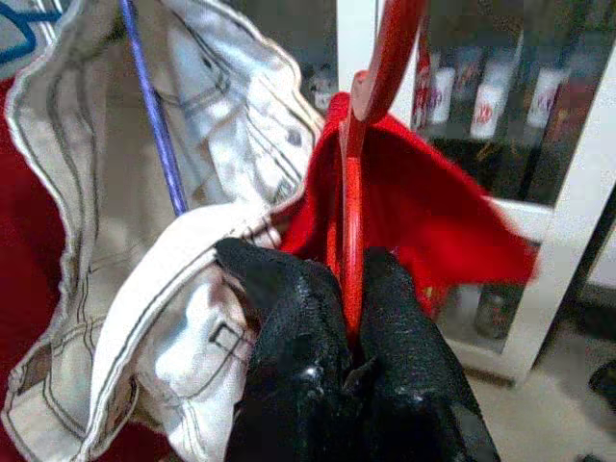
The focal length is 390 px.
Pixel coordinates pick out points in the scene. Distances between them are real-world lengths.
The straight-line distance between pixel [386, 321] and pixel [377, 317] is 0.2 cm.
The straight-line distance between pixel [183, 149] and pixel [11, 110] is 9.0 cm.
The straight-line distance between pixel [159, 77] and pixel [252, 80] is 7.0 cm.
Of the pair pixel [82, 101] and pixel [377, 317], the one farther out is pixel [82, 101].
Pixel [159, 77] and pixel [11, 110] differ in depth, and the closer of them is pixel [11, 110].
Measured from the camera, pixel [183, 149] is 25.3 cm away.
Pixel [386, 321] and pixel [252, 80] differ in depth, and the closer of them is pixel [386, 321].
